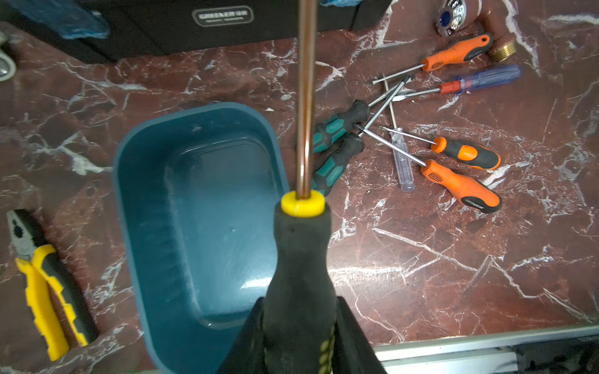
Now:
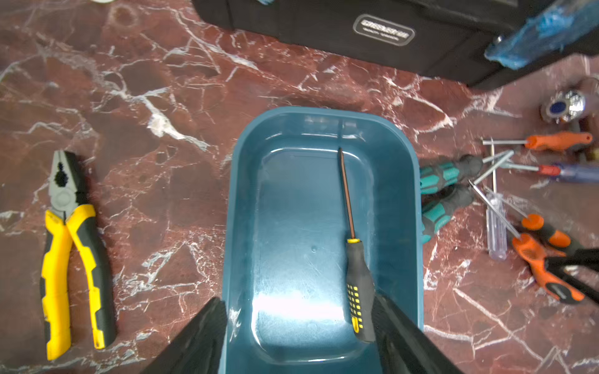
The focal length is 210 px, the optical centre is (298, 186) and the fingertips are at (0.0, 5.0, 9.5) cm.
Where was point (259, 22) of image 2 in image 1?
[126, 48]
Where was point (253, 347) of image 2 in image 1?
[198, 320]
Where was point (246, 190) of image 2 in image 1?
[154, 198]
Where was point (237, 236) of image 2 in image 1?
[149, 240]
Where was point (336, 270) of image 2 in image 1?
[258, 240]
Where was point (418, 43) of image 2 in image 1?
[263, 13]
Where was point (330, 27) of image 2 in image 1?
[181, 30]
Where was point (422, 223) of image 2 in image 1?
[312, 181]
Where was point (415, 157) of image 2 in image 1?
[269, 128]
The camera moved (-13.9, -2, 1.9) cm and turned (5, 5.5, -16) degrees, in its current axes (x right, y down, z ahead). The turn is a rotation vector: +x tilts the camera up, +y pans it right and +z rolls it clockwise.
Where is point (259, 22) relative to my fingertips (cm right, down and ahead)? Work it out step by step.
In image 1: (126, 48)
Lens distortion: small
Without the rotation = (126, 48) rotated by (-5, -5.5, 16) degrees = (147, 19)
Shift in x = 147 - 259 = -112 px
Pixels from centre = 147 - 298 = -151 px
Depth = (focal length * move right - pixels from centre * move ahead) / shift = (210 * (-13.9) - (-151) * 1.9) / (-112) = (-2919 - (-286.9)) / (-112) = -2632.1 / (-112) = 23.5 cm
Right of the camera: about -4.4 cm
Down from the camera: about -17.2 cm
From the fingertips = (right, down, depth) - fingertips = (-4.4, -17.2, 23.5) - (0.0, 5.0, 9.5) = (-4.4, -22.2, 14.0) cm
If I closed now, would that point be between the fingertips? no
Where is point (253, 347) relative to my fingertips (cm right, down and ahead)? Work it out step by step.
In image 1: (198, 320)
Lens distortion: small
Without the rotation = (198, 320) rotated by (-5, -5.5, 16) degrees = (124, 316)
Shift in x = 124 - 253 = -129 px
Pixels from centre = 124 - 298 = -174 px
Depth = (focal length * move right - pixels from centre * move ahead) / shift = (210 * (-13.9) - (-174) * 1.9) / (-129) = (-2919 - (-330.6)) / (-129) = -2588.4 / (-129) = 20.1 cm
Right of the camera: about -4.4 cm
Down from the camera: about 14.5 cm
From the fingertips = (right, down, depth) - fingertips = (-4.4, 14.5, 20.1) - (0.0, 5.0, 9.5) = (-4.4, 9.5, 10.6) cm
If I closed now, would that point be between the fingertips? no
